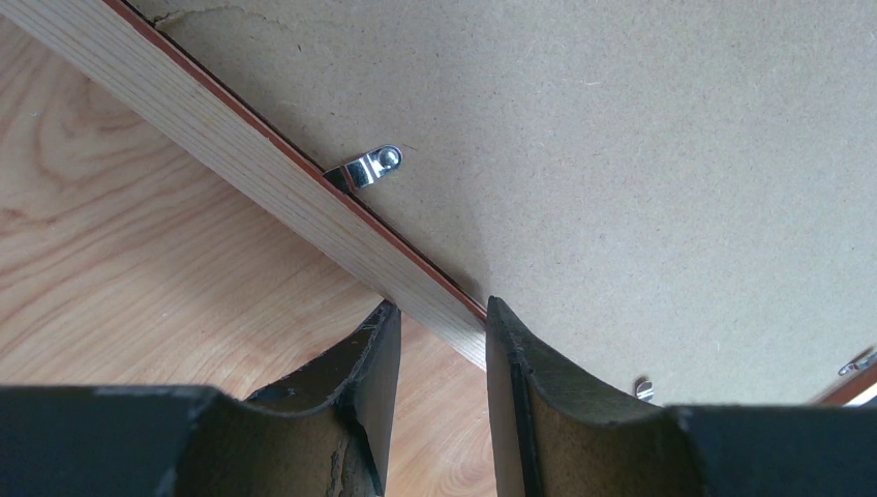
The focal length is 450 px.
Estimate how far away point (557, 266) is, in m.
0.17
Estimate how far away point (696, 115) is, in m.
0.15
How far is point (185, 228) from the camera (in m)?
0.13
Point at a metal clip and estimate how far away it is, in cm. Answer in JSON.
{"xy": [352, 176], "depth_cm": 12.8}
